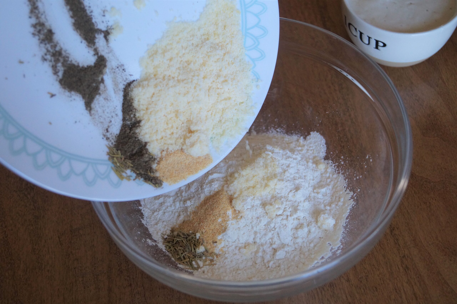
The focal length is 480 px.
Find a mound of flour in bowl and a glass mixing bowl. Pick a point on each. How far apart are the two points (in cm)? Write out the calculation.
Mound of flour in bowl: pixel (265, 207), depth ≈ 34.0 cm
Glass mixing bowl: pixel (351, 141), depth ≈ 37.8 cm
Offset in the image plane ≈ 8.6 cm
Depth offset = 37.8 - 34.0 = 3.8 cm
Straight-line distance = sqrt(offset in the image plane^2 + depth offset^2) = sqrt(8.6^2 + 3.8^2) = 9.4 cm
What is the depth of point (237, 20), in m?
0.32
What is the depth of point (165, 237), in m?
0.34
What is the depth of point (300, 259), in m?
0.33
